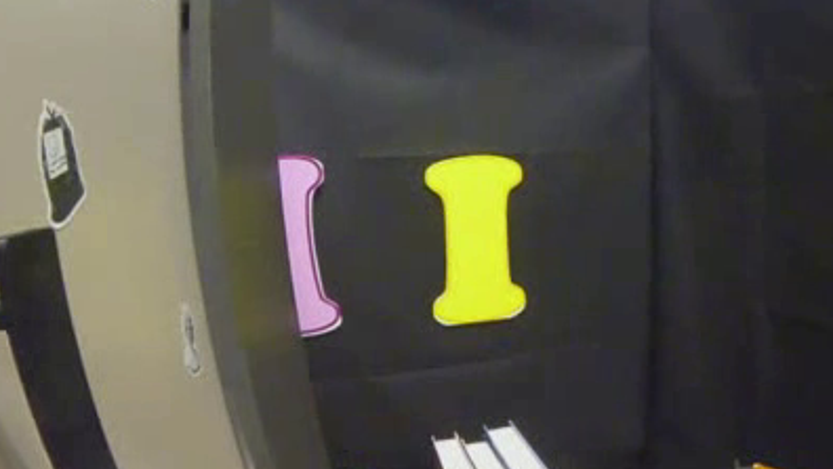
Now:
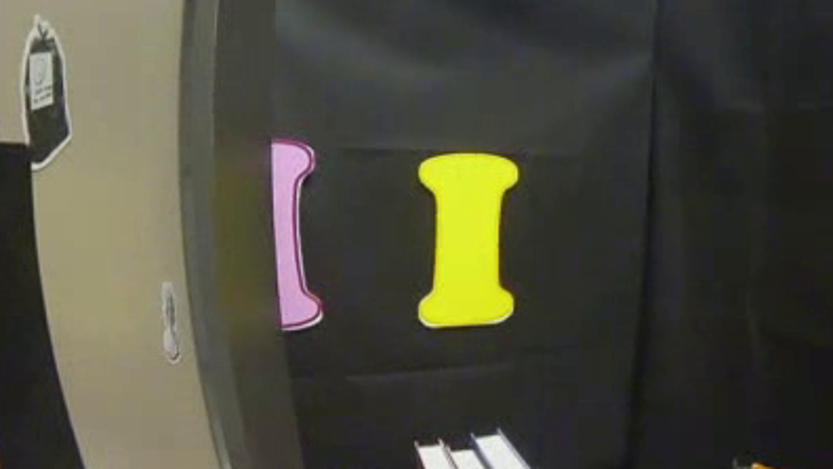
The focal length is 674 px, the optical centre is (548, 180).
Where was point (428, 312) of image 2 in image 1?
[442, 311]
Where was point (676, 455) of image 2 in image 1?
[690, 438]
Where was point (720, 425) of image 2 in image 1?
[731, 409]
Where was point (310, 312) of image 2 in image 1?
[328, 317]
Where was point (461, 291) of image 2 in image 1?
[474, 289]
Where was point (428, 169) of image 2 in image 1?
[434, 173]
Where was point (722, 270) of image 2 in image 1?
[727, 257]
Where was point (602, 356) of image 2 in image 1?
[617, 346]
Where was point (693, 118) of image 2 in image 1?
[691, 109]
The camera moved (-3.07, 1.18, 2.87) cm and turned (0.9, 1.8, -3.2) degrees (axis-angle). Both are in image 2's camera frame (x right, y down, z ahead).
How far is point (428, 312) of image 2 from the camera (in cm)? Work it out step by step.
Match in image 1: (442, 311)
Lens distortion: too large to triangulate
Depth ≈ 110.2 cm
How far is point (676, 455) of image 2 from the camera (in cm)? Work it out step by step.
Match in image 1: (690, 438)
Lens distortion: too large to triangulate
Depth ≈ 115.9 cm
